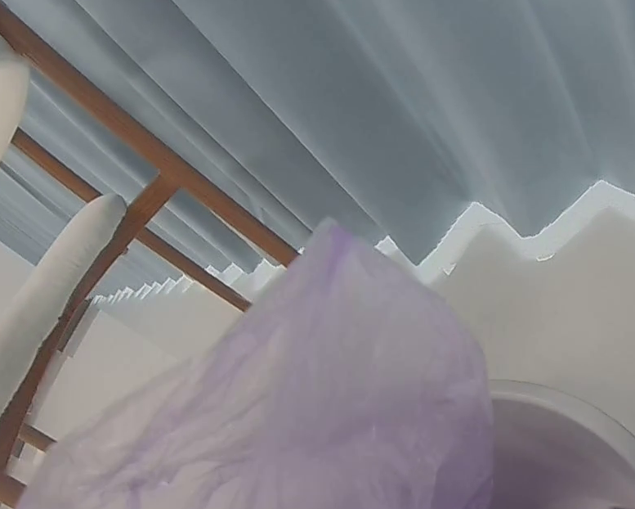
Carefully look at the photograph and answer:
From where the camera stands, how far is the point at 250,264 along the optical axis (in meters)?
1.144

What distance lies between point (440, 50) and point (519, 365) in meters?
0.362

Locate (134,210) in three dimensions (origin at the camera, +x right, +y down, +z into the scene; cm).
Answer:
(-21.8, -5.4, 51.3)

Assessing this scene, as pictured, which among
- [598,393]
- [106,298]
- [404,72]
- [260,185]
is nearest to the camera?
[598,393]

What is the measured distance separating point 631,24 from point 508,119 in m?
0.191

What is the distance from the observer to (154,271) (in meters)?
1.768

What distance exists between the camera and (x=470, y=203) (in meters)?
0.642

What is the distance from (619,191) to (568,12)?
0.892 ft

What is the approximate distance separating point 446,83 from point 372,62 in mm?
125

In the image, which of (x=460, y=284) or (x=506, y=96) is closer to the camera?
(x=506, y=96)

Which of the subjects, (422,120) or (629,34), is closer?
(629,34)

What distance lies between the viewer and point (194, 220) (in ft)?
3.501

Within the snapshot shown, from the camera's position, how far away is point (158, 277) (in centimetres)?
179.3

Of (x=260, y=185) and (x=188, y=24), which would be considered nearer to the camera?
(x=188, y=24)

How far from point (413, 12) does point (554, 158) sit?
0.809 ft

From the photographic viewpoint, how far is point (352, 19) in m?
0.477

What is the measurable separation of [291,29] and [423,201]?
0.961 ft

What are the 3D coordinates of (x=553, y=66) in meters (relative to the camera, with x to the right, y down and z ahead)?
(0.240, -0.214, 0.396)

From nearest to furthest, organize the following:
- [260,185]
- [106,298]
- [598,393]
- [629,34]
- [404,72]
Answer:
[629,34], [598,393], [404,72], [260,185], [106,298]

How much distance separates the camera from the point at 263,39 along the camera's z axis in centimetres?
48.4

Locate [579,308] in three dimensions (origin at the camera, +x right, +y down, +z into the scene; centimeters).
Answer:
(30.4, 5.9, 43.0)

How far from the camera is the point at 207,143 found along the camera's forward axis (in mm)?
723

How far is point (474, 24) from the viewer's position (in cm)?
38.3
